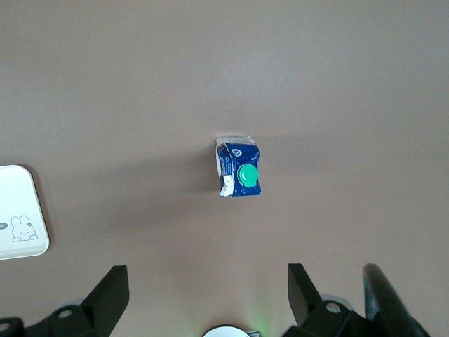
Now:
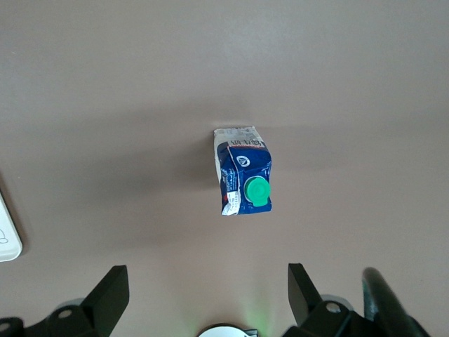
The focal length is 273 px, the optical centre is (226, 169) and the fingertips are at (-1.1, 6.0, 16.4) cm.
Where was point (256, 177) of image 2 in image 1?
[247, 165]
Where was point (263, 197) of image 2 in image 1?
[252, 180]
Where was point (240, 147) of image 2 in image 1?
[235, 143]
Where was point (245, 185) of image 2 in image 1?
[238, 171]
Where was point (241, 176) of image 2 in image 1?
[234, 163]
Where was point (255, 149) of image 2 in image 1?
[247, 145]
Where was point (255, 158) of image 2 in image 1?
[246, 150]
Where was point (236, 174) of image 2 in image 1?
[231, 161]
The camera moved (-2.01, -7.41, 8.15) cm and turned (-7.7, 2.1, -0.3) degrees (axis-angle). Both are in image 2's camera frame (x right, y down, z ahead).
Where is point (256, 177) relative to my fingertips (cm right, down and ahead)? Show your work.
Match in image 1: (247, 165)
Lens distortion: small
With the camera's turn undone = (247, 165) rotated by (7.7, -2.1, 0.3) degrees = (237, 128)
Shift in y = 128 - 177 = -49 px
Pixels from centre = 128 - 169 = -41 px
Depth = (focal length × move down - pixels from centre × move ahead) / shift = (273 × (-7.41) - (-41) × 8.15) / (-49) = (-2022.93 - (-334.15)) / (-49) = -1688.78 / (-49) = 34.5 cm
Right of the camera = (x - centre x) × depth / focal length = (256 - 226) × 34.5 / 273 = 3.8 cm
Down from the camera = (y - centre y) × depth / focal length = (177 - 169) × 34.5 / 273 = 1.0 cm
Offset = (right, down, depth) - fingertips = (3.8, 1.0, 34.5) - (-1.1, 6.0, 16.4) = (4.9, -5.0, 18.1) cm
Between the fingers? no
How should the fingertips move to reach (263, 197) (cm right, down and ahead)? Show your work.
Match in image 1: (252, 180)
Lens distortion: small
With the camera's turn undone = (252, 180) rotated by (7.7, -2.1, 0.3) degrees = (242, 143)
Shift in y = 143 - 197 = -54 px
Pixels from centre = 143 - 169 = -26 px
Depth = (focal length × move down - pixels from centre × move ahead) / shift = (273 × (-7.41) - (-26) × 8.15) / (-54) = (-2022.93 - (-211.9)) / (-54) = -1811.03 / (-54) = 33.5 cm
Right of the camera = (x - centre x) × depth / focal length = (263 - 226) × 33.5 / 273 = 4.5 cm
Down from the camera = (y - centre y) × depth / focal length = (197 - 169) × 33.5 / 273 = 3.4 cm
Offset = (right, down, depth) - fingertips = (4.5, 3.4, 33.5) - (-1.1, 6.0, 16.4) = (5.6, -2.6, 17.1) cm
Between the fingers? no
